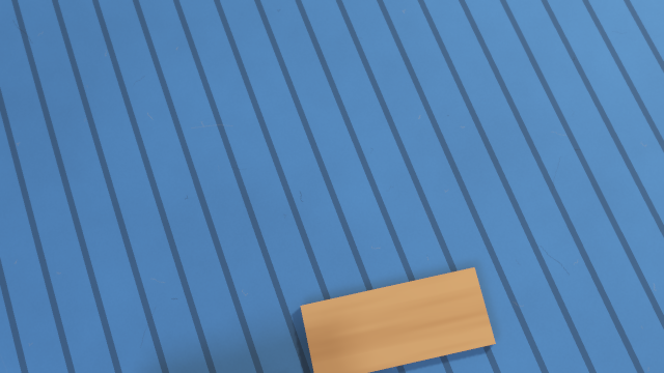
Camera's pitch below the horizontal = 74°
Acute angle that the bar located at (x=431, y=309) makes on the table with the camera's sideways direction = 12°
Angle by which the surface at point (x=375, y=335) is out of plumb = 90°
